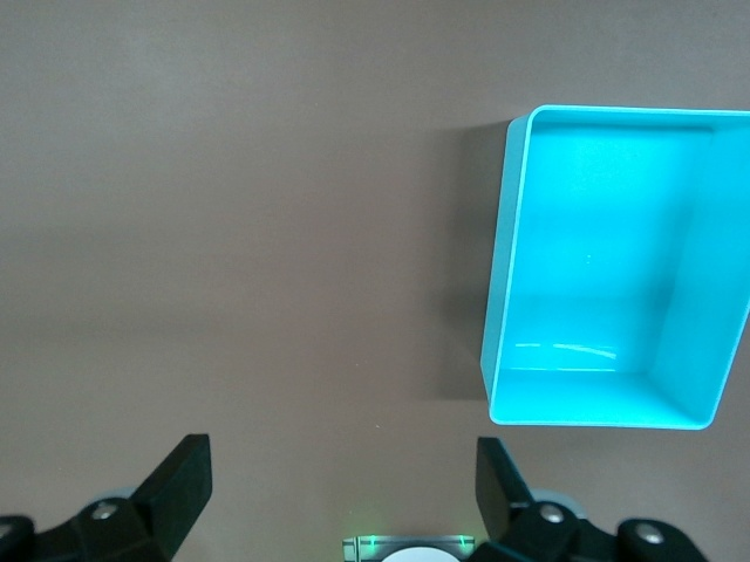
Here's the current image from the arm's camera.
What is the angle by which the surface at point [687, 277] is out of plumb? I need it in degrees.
3°

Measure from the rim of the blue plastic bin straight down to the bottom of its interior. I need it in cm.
10.0 cm

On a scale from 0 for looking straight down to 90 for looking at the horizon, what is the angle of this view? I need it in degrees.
19°

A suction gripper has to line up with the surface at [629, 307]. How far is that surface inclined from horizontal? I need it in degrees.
1°

